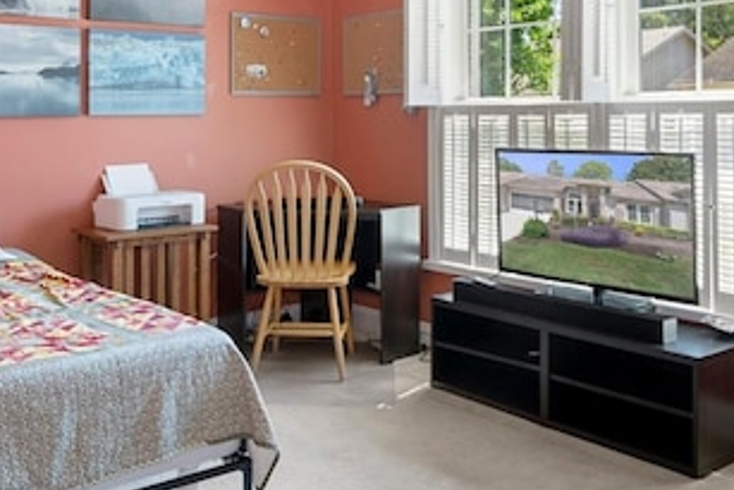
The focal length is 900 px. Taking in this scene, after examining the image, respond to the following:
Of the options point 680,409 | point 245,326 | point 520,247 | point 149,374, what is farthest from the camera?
point 245,326

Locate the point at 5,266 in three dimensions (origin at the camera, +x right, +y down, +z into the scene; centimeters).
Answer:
(-142, 8, 351)

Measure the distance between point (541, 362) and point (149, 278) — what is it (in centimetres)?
184

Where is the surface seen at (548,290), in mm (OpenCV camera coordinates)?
(763, 184, 3854)

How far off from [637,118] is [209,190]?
2298mm

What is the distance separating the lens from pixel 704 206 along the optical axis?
349cm

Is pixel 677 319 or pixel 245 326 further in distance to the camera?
pixel 245 326

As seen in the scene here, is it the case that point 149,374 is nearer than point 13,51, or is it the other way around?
point 149,374

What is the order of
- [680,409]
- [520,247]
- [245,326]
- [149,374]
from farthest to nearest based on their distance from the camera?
[245,326] > [520,247] > [680,409] > [149,374]

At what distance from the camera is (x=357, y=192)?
5.20 meters

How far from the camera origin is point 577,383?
138 inches

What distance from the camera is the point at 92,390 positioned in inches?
85.5

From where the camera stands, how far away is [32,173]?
423 cm

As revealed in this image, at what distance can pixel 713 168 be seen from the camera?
3455 mm

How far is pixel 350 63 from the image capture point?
202 inches

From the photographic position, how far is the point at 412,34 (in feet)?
14.6

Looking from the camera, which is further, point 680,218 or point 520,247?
point 520,247

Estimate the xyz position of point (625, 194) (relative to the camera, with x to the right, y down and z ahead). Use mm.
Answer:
(976, -196, 3447)

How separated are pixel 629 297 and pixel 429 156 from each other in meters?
1.45

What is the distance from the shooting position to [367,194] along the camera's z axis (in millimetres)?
5138

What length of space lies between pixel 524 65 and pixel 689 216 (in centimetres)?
132

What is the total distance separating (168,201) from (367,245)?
1061 millimetres

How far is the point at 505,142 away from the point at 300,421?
1.66m
